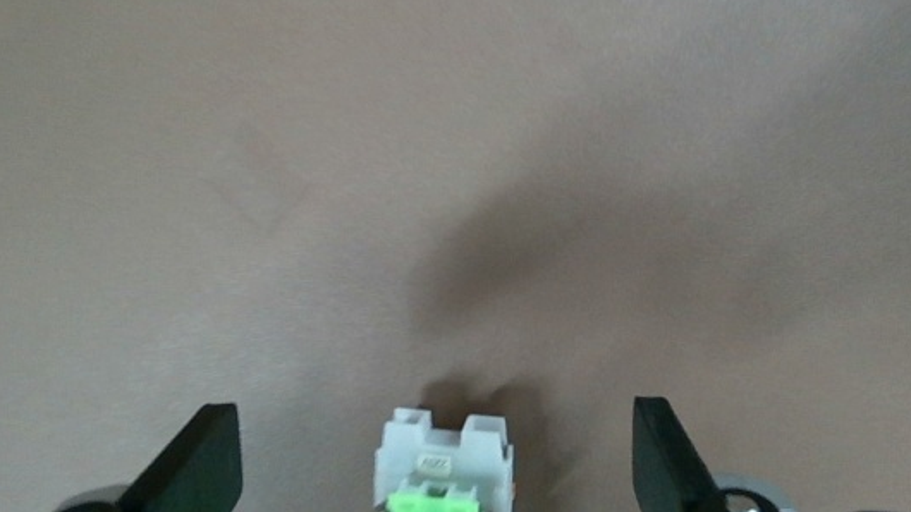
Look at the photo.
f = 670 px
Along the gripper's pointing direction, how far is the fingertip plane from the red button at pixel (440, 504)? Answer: 6 mm
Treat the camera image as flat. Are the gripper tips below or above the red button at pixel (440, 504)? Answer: above
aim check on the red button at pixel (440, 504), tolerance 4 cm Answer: yep
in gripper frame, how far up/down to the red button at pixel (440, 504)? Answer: down: 27 mm
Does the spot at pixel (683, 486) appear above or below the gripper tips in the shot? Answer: below
